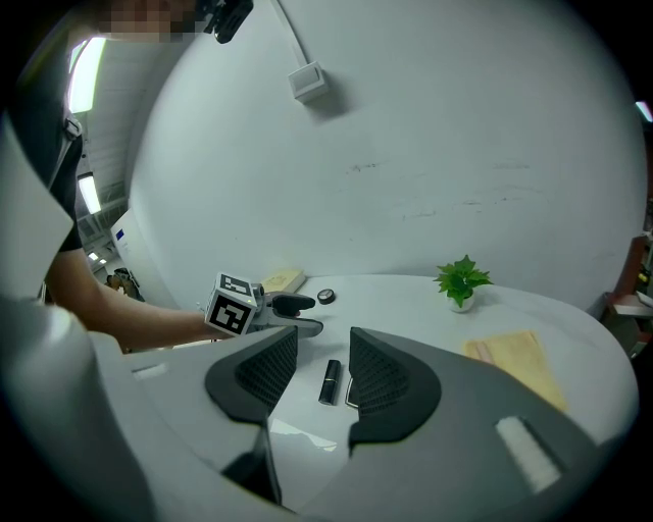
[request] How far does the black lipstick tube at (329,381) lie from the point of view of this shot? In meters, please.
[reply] approximately 0.205 m
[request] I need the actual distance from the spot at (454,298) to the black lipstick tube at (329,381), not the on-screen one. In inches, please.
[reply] approximately 10.1 in
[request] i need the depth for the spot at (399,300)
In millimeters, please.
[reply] approximately 349 mm
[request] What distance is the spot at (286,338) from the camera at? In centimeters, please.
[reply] approximately 8.7 cm
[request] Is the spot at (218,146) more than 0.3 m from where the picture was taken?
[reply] yes
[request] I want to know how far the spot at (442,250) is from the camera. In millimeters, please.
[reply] approximately 378 mm
